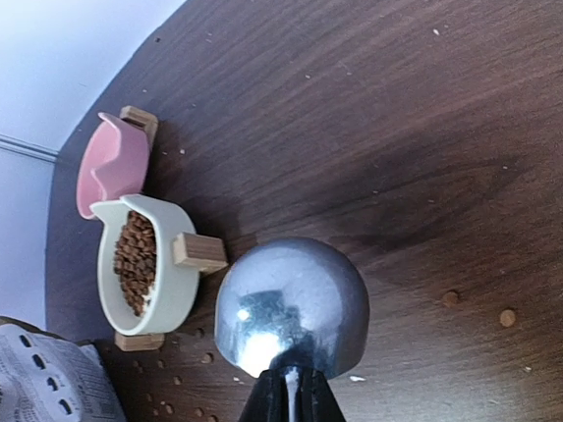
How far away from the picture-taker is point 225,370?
0.25 meters

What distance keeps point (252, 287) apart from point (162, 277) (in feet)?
0.50

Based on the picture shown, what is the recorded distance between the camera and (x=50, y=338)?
32.1 centimetres

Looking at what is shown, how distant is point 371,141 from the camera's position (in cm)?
20.9

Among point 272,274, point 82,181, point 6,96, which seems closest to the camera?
point 272,274

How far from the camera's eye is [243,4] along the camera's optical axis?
1.103 feet

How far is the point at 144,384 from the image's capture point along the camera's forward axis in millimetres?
316

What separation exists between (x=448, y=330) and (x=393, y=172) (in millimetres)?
99

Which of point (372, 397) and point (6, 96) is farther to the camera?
point (6, 96)

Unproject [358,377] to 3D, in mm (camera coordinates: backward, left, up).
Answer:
(-183, -46, -102)

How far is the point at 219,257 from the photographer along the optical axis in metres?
0.26

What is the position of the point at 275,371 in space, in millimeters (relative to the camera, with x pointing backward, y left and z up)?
(-89, 2, -46)

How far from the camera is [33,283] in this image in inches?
25.81

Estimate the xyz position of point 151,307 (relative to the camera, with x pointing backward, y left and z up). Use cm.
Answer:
(-23.4, 9.9, -7.4)

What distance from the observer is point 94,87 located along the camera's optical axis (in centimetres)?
60.8

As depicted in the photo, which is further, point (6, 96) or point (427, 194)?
point (6, 96)

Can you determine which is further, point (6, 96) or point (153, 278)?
point (6, 96)

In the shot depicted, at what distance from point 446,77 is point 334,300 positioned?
0.17m

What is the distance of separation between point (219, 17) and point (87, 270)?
0.41m

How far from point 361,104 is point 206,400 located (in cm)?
27.1

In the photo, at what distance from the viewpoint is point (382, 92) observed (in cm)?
20.9

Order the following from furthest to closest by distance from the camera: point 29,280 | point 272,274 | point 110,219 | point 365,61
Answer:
point 29,280
point 110,219
point 365,61
point 272,274

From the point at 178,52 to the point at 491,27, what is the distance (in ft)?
1.24
